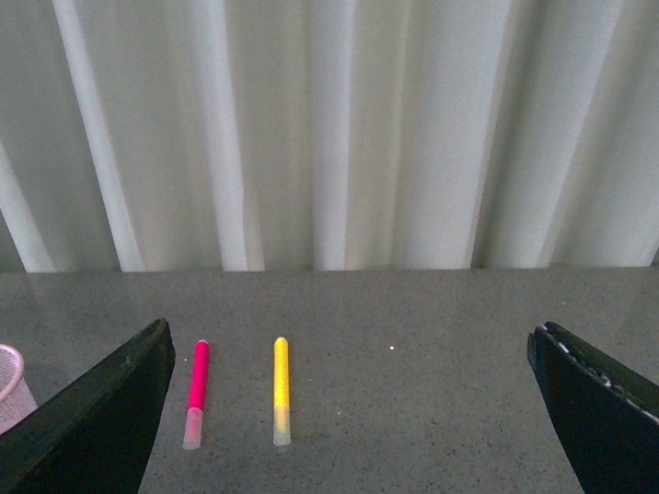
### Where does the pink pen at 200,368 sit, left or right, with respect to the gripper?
Left

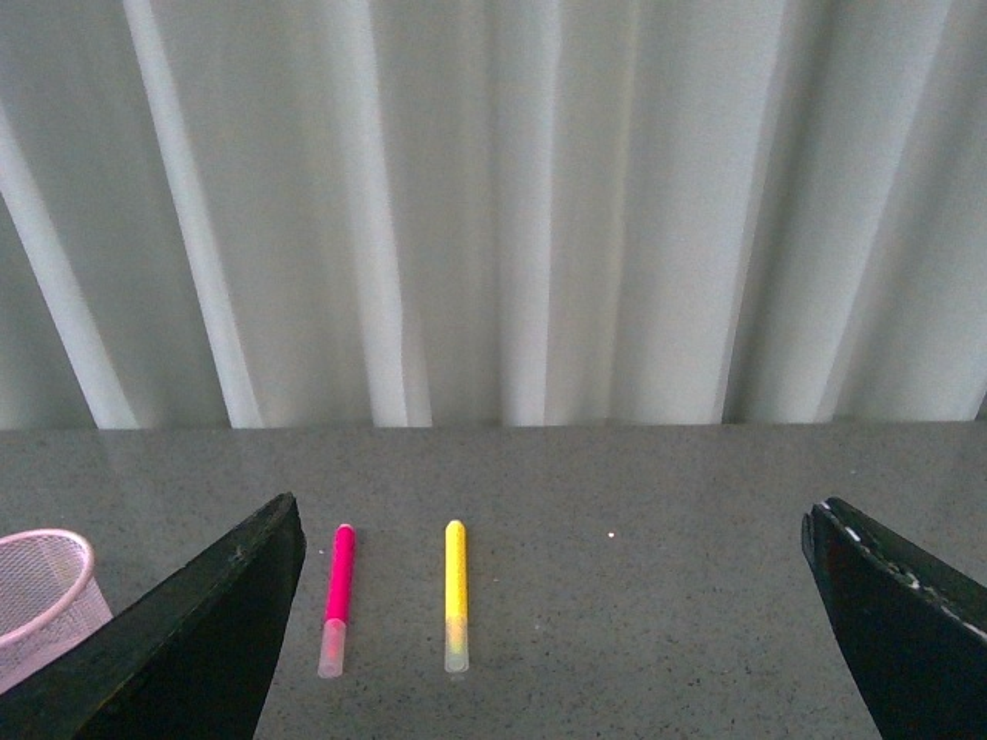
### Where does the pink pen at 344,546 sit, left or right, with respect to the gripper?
Left

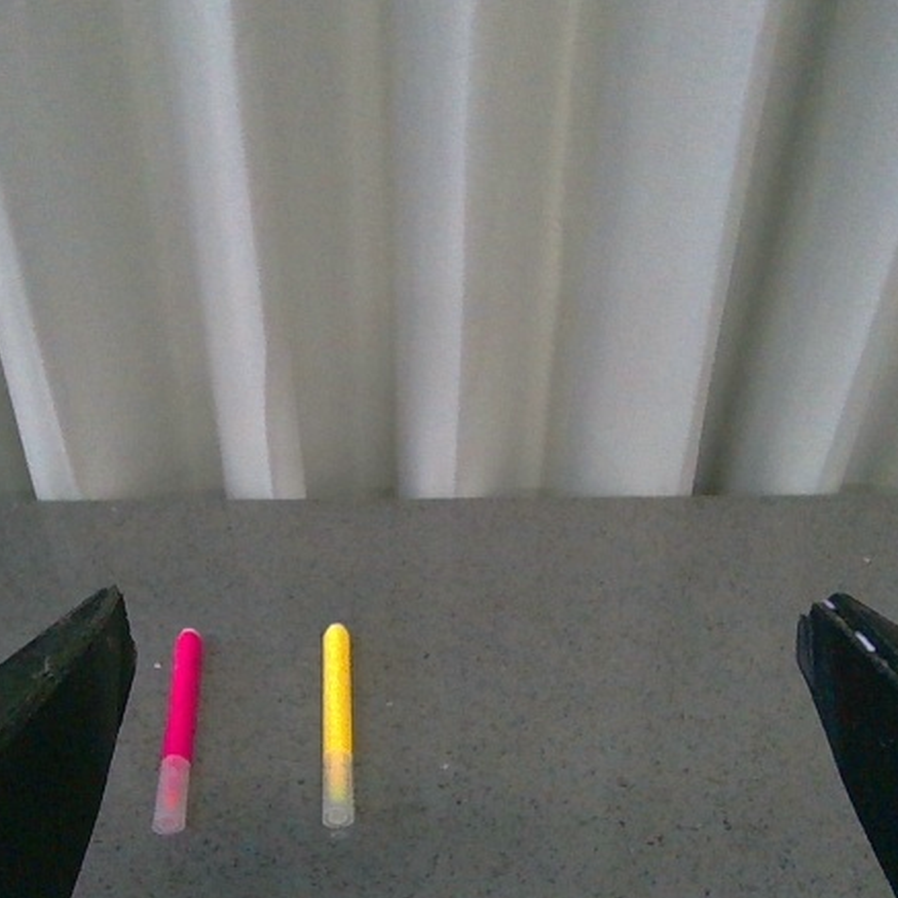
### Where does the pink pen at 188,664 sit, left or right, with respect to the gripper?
Left

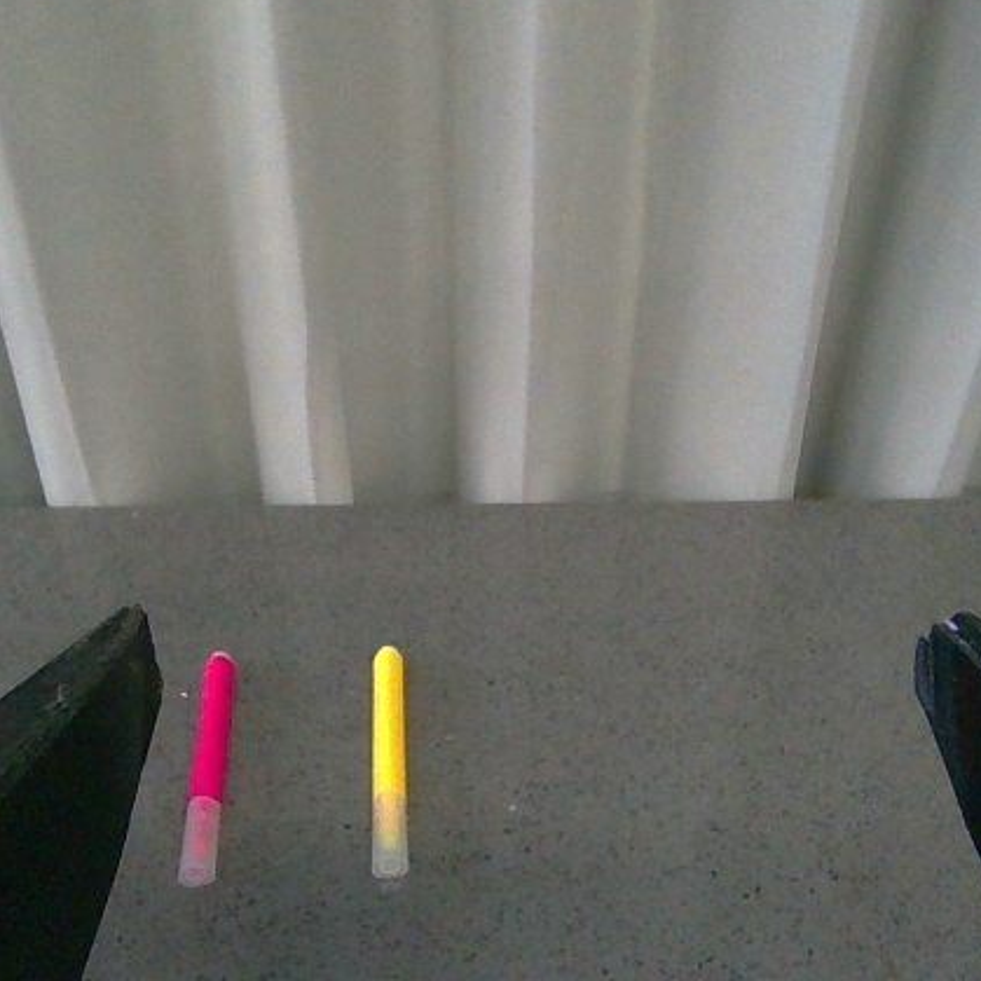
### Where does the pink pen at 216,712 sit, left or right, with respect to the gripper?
Left

